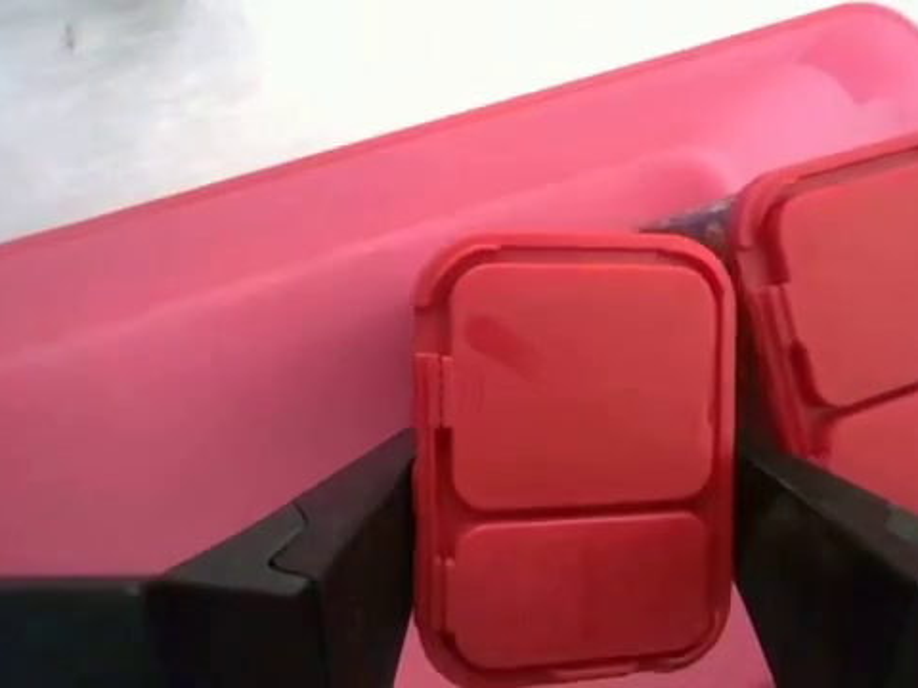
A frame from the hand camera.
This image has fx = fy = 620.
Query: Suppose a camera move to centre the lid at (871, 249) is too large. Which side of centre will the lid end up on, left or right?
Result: left
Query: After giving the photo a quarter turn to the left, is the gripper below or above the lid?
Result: below
